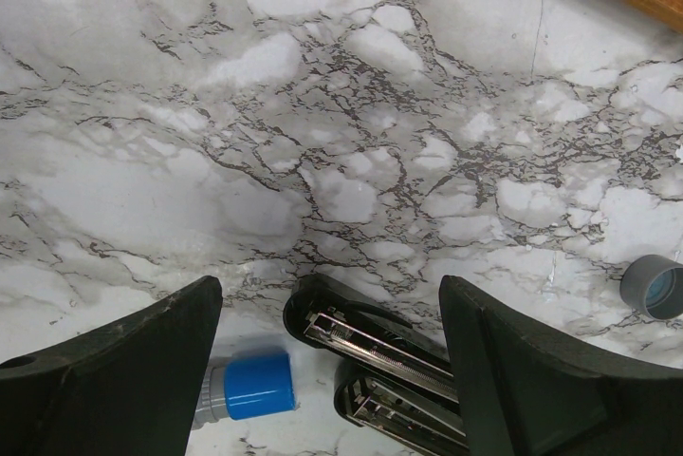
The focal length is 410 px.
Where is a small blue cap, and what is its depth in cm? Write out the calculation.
Position in the image: (257, 384)
Opposite edges: (224, 391), (291, 381)
Apparent size = √((291 − 224)² + (391 − 381)²) = 68 px
Physical size ≈ 3.2 cm
Distance = focal length × physical size / apparent size = 410 × 3.2 / 68 = 19.3 cm
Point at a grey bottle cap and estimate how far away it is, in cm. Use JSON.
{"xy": [659, 282], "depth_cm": 22.8}
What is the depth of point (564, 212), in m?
0.211
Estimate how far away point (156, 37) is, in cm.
16.6
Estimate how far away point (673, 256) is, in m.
0.227
